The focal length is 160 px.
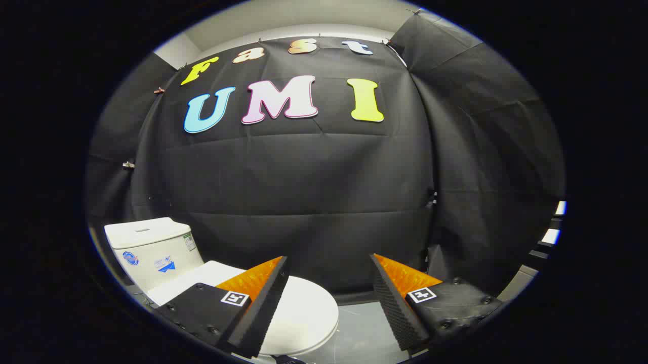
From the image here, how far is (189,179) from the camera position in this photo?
541 millimetres

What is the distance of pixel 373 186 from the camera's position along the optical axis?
0.641 metres

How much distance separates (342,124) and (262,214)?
1.709 feet

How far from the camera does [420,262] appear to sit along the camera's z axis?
0.687m

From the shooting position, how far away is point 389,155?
644mm

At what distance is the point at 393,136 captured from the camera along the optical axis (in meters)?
0.645

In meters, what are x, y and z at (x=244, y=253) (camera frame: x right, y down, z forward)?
(-0.371, 0.348, 0.585)

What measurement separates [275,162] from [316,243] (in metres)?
0.402

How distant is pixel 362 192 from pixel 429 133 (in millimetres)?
495

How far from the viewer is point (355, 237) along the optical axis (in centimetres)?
63.9

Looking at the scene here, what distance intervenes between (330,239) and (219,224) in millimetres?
486

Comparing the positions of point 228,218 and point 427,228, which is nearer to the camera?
point 228,218

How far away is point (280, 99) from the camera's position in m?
0.587

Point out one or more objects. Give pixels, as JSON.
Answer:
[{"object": "shut toilet lid", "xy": [304, 314]}, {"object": "white tank", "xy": [152, 248]}]

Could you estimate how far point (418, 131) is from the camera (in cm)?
65.5

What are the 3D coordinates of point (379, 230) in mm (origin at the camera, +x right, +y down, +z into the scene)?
(217, 228, 650)
